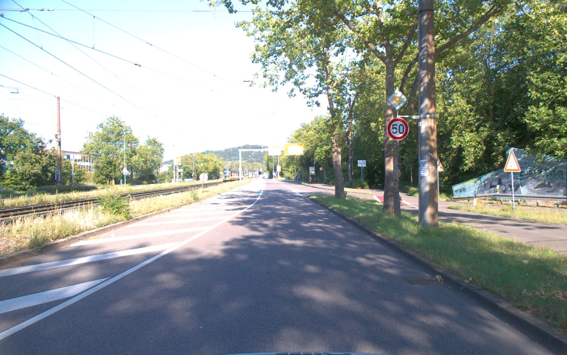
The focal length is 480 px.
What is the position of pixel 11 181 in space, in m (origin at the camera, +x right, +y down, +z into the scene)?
(-42.68, 1.05, 73.64)

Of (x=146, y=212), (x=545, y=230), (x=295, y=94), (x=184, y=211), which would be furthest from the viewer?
(x=295, y=94)

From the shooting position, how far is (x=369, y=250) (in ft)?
33.6

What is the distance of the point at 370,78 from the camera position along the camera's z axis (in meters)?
24.0

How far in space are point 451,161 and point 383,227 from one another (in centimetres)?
2938

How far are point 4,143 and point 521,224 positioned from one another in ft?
247

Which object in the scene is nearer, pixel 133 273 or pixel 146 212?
pixel 133 273

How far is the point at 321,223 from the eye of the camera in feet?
53.2

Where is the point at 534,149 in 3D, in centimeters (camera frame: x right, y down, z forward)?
(1607, -153, 3110)

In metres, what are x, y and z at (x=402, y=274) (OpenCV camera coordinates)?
(1.86, 1.54, 7.76)

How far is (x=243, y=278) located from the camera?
7232 mm

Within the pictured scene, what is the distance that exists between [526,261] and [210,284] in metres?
5.48

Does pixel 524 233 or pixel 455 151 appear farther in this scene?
pixel 455 151

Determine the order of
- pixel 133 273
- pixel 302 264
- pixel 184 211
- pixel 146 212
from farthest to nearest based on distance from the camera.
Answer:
pixel 184 211 > pixel 146 212 > pixel 302 264 > pixel 133 273

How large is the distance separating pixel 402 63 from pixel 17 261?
13.5m

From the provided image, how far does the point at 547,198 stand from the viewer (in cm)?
2948

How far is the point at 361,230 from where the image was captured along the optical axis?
14001 millimetres

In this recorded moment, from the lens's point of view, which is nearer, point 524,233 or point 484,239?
point 484,239

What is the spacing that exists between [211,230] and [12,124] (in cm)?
7455

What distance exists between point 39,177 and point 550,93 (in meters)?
74.9

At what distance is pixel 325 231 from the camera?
44.5 feet

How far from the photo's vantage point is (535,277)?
6731 mm

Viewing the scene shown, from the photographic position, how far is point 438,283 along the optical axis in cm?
715
